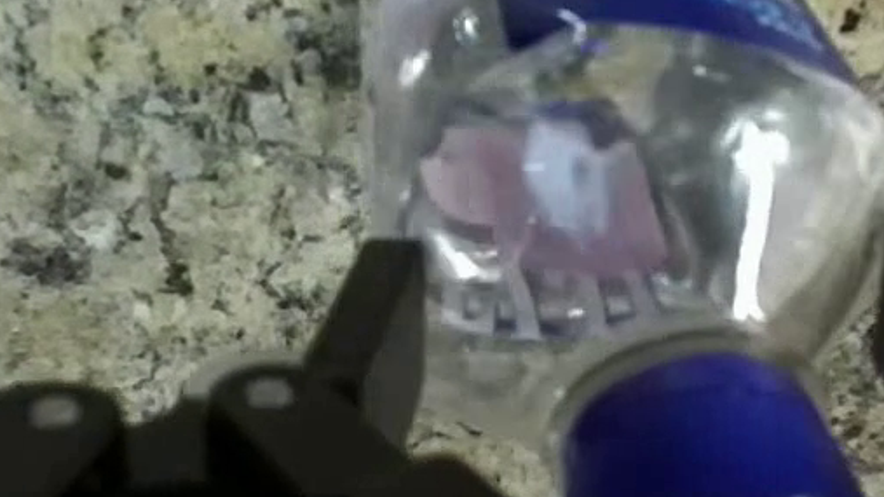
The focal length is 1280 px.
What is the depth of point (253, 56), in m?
0.291
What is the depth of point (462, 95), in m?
0.164
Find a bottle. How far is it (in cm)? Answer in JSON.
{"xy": [626, 129], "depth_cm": 15.6}
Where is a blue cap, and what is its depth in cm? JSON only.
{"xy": [703, 464], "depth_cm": 13.0}
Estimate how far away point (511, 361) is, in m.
0.157
